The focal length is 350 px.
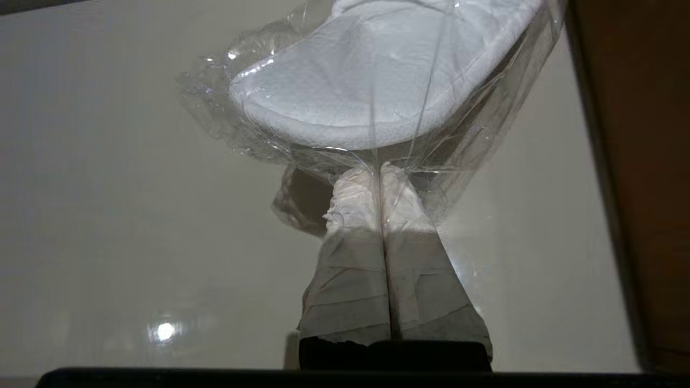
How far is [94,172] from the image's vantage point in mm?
254

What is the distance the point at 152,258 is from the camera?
0.227 m

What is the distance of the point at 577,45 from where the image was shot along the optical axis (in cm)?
22.3

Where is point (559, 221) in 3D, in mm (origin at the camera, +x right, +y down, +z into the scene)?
(122, 15, 195)

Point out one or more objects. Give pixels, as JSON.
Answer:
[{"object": "brown wood-grain desk", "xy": [636, 162]}]

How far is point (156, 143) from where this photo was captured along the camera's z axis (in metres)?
0.252

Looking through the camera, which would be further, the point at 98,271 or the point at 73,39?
the point at 73,39

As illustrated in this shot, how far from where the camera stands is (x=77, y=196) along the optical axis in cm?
25.0

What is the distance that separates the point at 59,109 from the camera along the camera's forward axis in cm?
27.6

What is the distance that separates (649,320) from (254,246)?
0.220 m

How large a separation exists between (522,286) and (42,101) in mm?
380

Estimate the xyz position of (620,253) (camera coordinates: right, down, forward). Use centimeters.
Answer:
(14.9, 3.2, 18.5)

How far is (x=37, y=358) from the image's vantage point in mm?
221

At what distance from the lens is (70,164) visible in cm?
25.9

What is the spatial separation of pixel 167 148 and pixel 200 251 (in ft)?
0.273

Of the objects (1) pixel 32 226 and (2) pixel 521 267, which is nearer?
(2) pixel 521 267

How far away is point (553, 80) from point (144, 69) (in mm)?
300

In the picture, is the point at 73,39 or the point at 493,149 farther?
the point at 73,39
